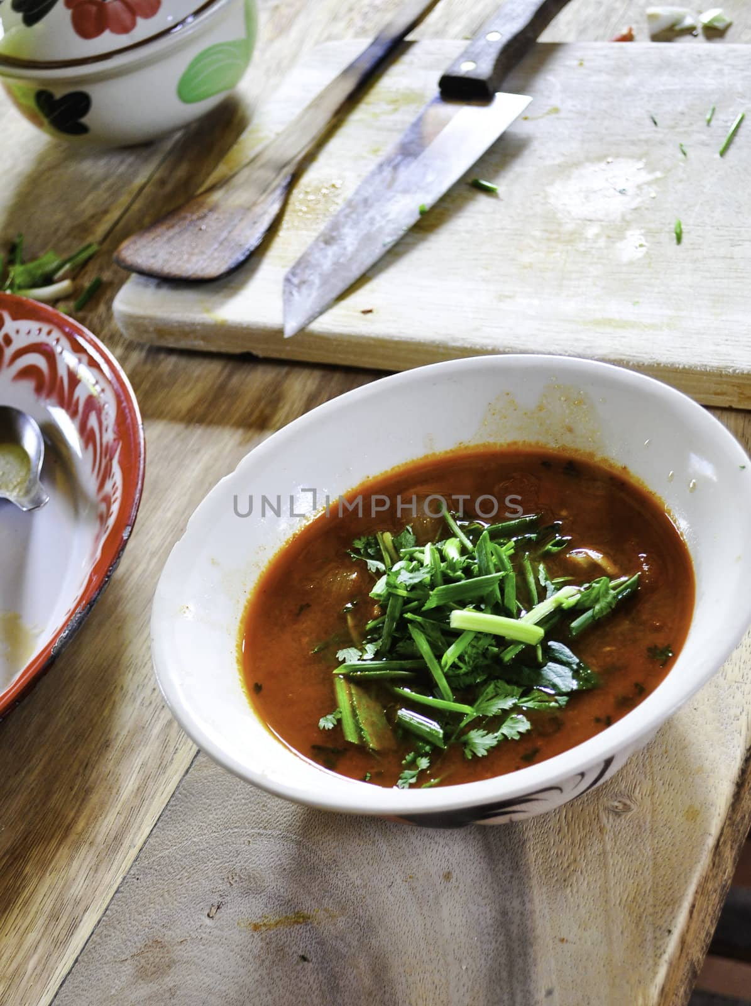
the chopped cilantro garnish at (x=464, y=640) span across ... 7.5cm
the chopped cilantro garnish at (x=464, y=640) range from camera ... 38.4cm
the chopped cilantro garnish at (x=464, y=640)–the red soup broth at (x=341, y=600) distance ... 5.4cm
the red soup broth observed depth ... 42.4cm
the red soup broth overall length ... 13.5cm
